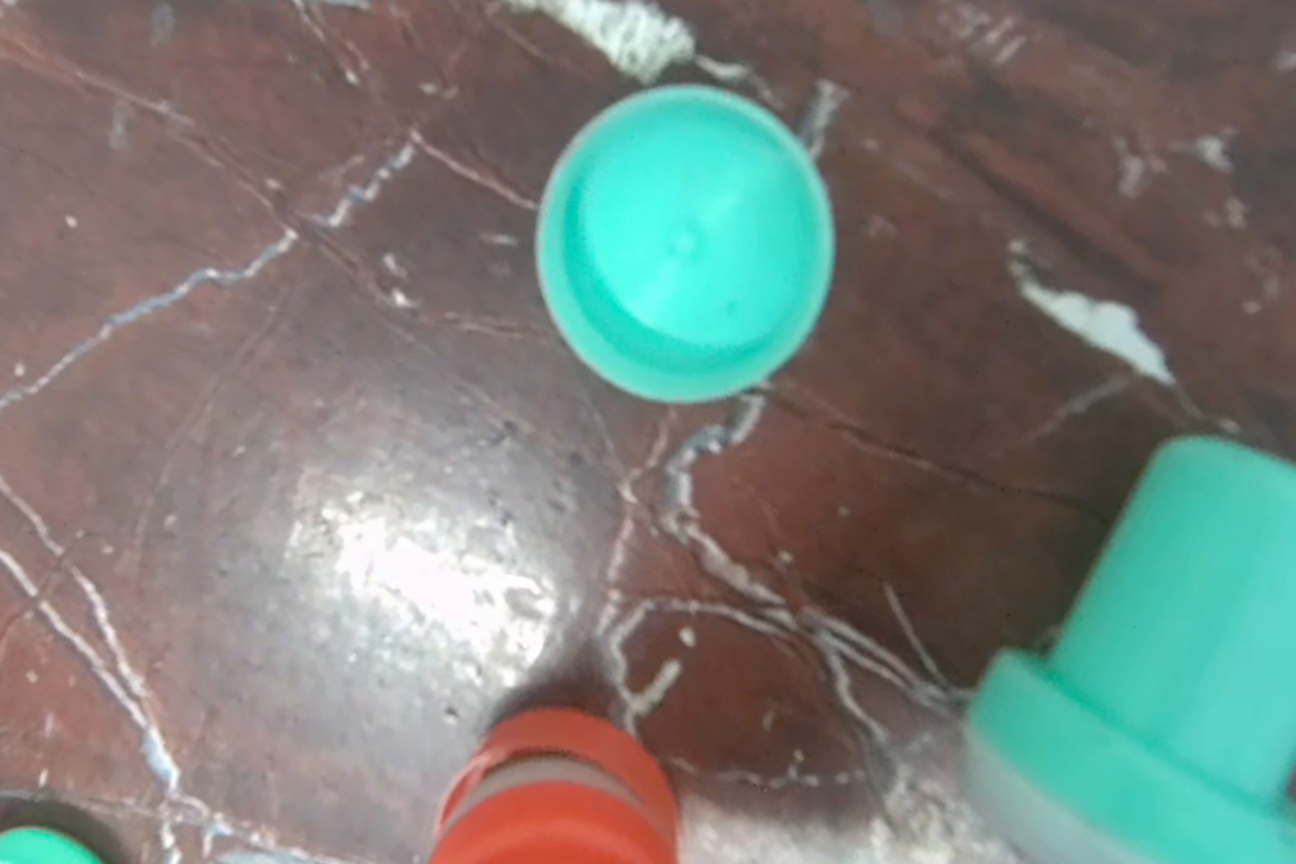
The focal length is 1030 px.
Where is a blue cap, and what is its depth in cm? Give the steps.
Location: (688, 224)
Opposite edges: (537, 244), (832, 244)
Apparent size = 832 - 537 = 295 px
Real size ≈ 2.7 cm
Distance from the camera = focal length × real size / apparent size = 1030 × 2.7 / 295 = 9.4 cm
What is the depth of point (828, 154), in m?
0.096
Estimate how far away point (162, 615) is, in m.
0.124
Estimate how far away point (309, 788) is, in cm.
12.4
